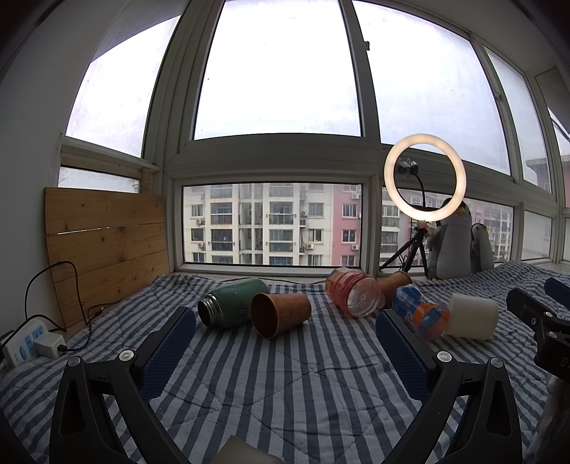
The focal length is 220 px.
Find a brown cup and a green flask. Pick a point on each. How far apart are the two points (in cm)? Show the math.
Brown cup: at (278, 308), depth: about 30.7 cm
Green flask: at (226, 306), depth: about 32.8 cm
Difference across the image: about 8.3 cm
Depth difference = 32.8 - 30.7 = 2.1 cm
Total distance = sqrt(difference across the image^2 + depth difference^2) = sqrt(8.3^2 + 2.1^2) = 8.6 cm
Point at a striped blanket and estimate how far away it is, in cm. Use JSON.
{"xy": [315, 393], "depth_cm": 19.7}
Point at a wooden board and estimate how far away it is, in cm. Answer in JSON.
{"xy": [98, 248], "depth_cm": 35.9}
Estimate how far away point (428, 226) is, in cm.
56.5
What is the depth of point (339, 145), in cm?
62.0
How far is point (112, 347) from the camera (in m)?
0.22
